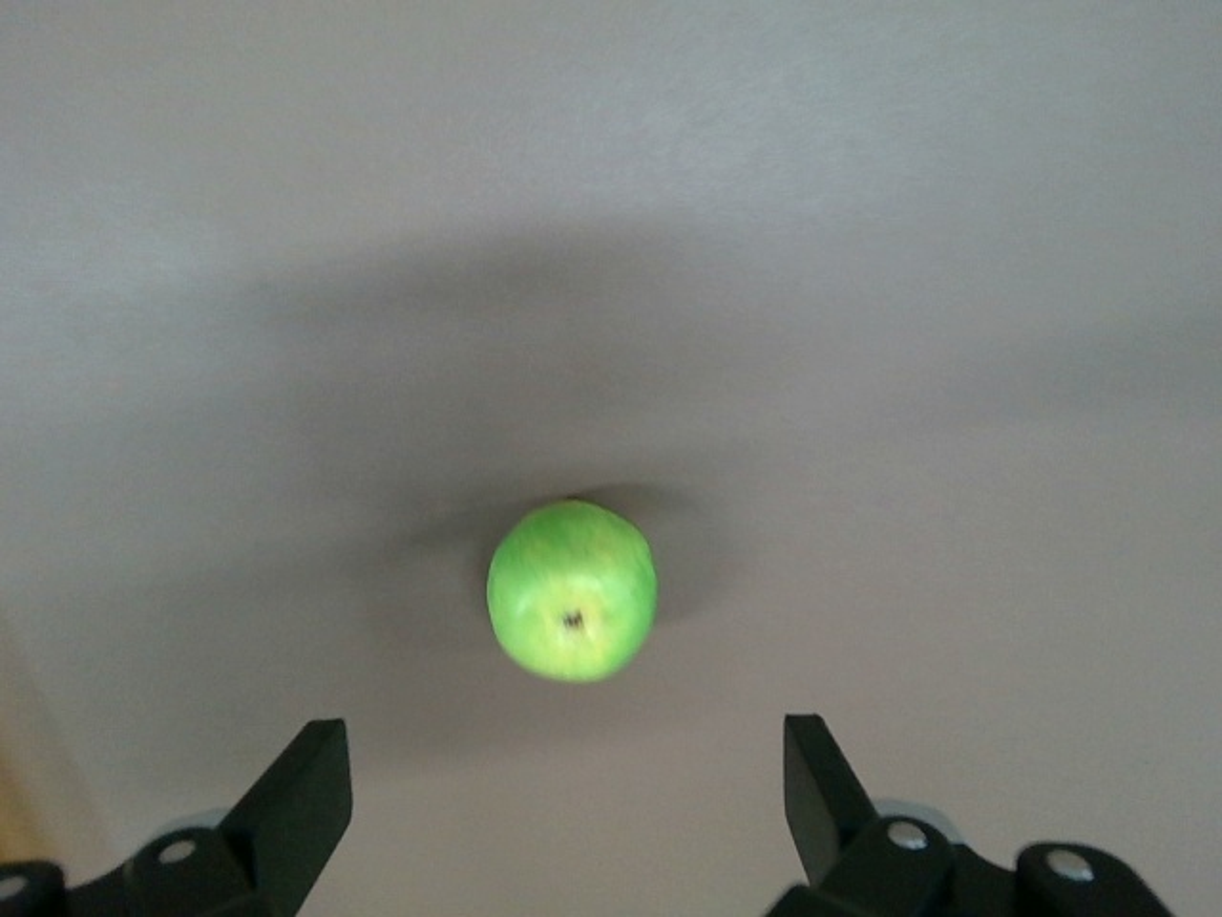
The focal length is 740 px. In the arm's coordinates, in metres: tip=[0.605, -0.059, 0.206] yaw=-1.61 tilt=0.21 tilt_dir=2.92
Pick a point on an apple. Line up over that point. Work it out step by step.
Apple: at (569, 591)
Spot straight below the gripper: (604, 448)
Gap right in the image ≈ -0.012 m
Gap up in the image ≈ -0.043 m
Image right, in the arm's axes = (cos(yaw), sin(yaw)) = (cos(-1.61), sin(-1.61)) = (-0.039, -0.999)
Image up, in the arm's axes = (-sin(yaw), cos(yaw)) = (0.999, -0.039)
Move = gap right · image right + gap up · image up = -0.012 · (-0.039, -0.999) + (-0.043) · (0.999, -0.039) = (-0.042, 0.014) m
New position = tip + move = (0.605, -0.059) + (-0.042, 0.014) = (0.563, -0.045) m
Length of the move = √((-0.042)² + 0.014²) = 0.044 m
Already lined up (within 0.02 m)? 0.044 ≥ 0.02, so no
